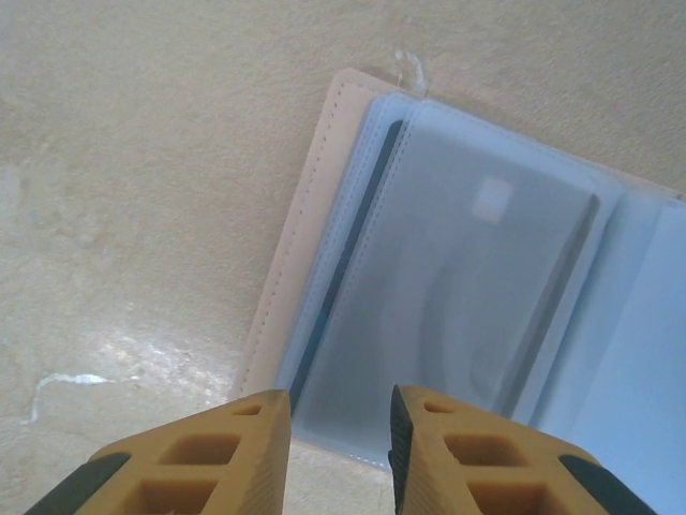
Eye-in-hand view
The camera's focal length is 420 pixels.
Operator: Tell me if the card holder at (306,231) is further right than the fingers.
Robot: No.
Operator: Lining up with the dark credit card at (345,263) — what's the left/right and up/down move for the gripper?
Robot: 0 mm to the right, 16 mm up.
Operator: Along the tool's pointing axis, how far past the tip is the card holder at (306,231)?
Robot: 44 mm.
Operator: how much further does the gripper need to advance to be level with the dark credit card at (345,263)
Robot: 39 mm.
